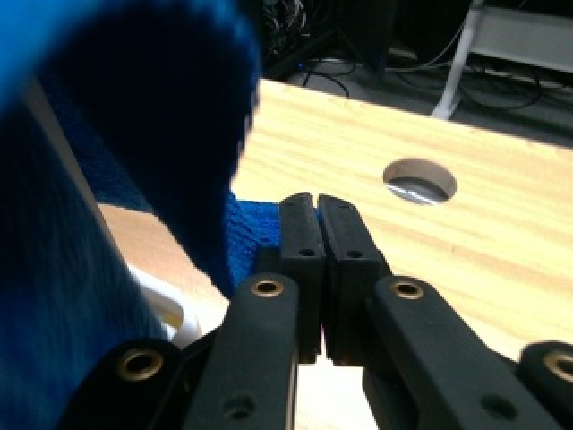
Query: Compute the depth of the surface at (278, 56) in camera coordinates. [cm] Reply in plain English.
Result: The depth is 160.2 cm.
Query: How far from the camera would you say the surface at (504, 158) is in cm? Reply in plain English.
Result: Approximately 28.9 cm.
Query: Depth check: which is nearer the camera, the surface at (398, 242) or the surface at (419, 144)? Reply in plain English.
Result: The surface at (398, 242), it seems.
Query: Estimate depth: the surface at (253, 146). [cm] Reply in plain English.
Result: 30.7 cm, roughly.
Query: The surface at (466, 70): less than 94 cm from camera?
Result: nope
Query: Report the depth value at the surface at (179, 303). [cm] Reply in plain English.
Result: 18.2 cm, roughly.
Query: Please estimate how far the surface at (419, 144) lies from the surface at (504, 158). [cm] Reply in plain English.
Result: The distance is about 6.1 cm.
